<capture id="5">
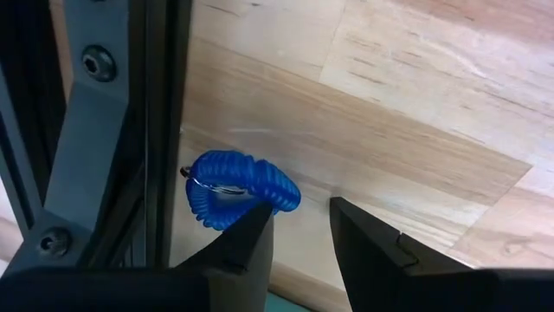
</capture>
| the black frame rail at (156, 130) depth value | 10 centimetres. |
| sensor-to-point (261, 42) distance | 9 centimetres. |
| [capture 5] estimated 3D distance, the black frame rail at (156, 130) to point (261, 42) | 5 centimetres. |
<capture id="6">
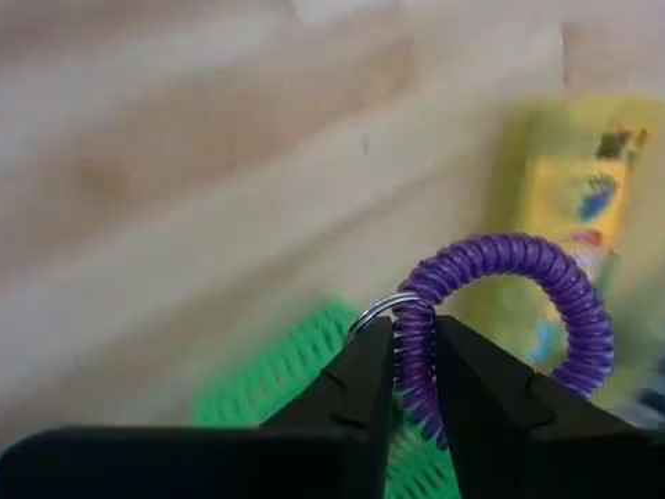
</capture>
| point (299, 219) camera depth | 22 centimetres. |
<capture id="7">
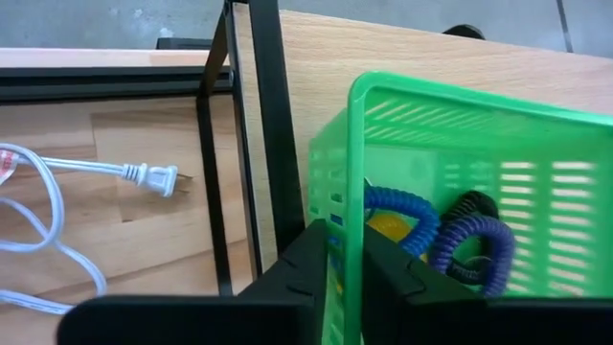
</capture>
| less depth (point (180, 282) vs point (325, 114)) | Point (325, 114). |
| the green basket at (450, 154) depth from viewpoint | 18 centimetres. |
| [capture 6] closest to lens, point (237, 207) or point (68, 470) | Point (68, 470). |
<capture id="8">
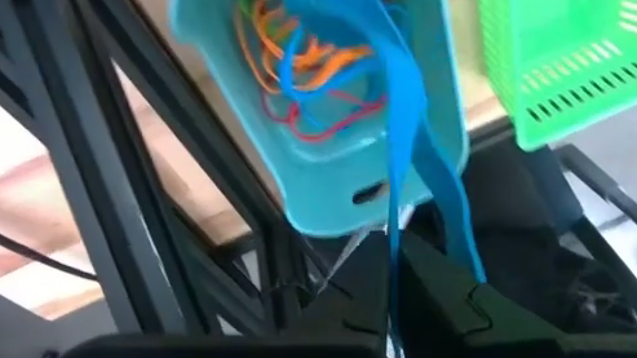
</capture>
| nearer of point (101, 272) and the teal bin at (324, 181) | Point (101, 272). |
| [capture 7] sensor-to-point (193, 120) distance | 27 centimetres. |
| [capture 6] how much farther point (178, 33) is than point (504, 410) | 11 centimetres. |
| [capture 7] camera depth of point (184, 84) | 26 centimetres. |
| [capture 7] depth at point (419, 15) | 134 centimetres. |
